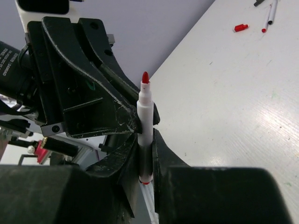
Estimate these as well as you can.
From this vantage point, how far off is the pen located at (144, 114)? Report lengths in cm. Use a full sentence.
Relative to the camera, the pen located at (144, 114) sits at a depth of 9.9 cm.

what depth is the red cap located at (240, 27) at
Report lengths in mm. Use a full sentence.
The red cap located at (240, 27) is at a depth of 513 mm.

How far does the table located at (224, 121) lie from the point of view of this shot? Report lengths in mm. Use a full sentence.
From the lens, the table located at (224, 121) is about 442 mm away.

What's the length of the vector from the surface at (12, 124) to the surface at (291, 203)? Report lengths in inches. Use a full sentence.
The distance separating the surface at (12, 124) and the surface at (291, 203) is roughly 22.7 in.

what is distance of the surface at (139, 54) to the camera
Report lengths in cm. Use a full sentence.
Relative to the camera, the surface at (139, 54) sits at a depth of 72.7 cm.

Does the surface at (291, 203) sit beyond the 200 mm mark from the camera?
Yes.

